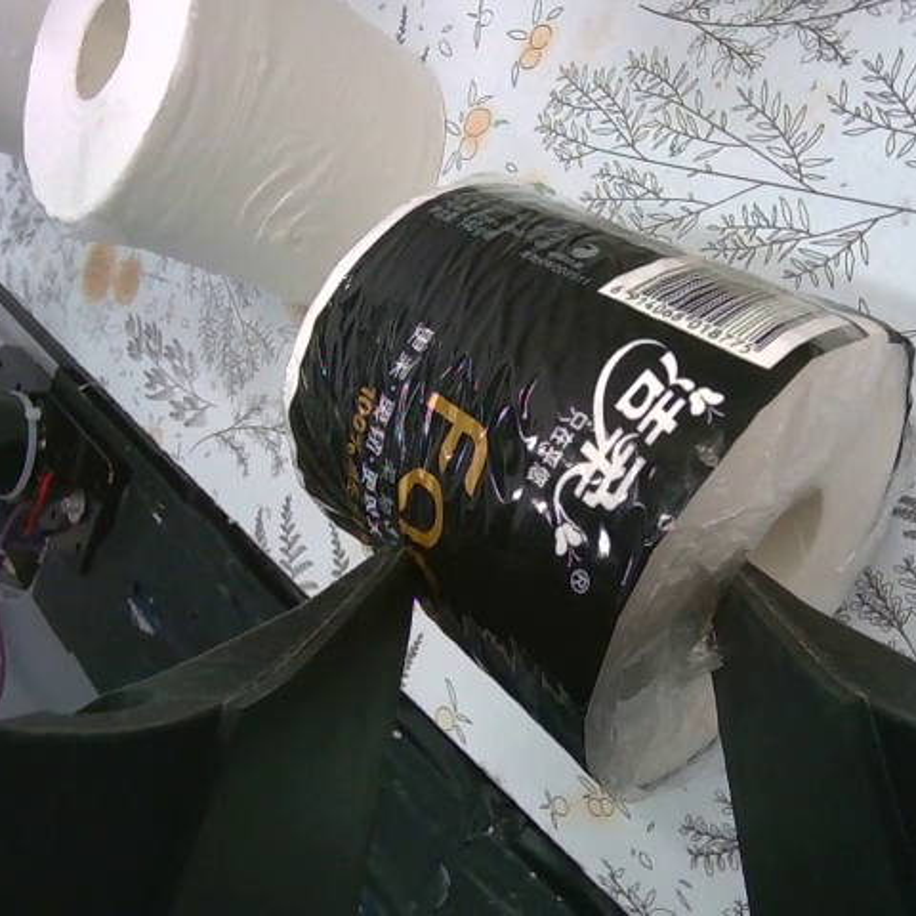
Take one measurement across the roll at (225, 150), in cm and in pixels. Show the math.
Physical size ~ 14.0 cm
Opposite edges: (27, 150), (441, 150)
Apparent size = 441 - 27 = 414 px
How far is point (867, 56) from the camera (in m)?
0.198
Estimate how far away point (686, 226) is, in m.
0.224
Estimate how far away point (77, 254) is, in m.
0.461
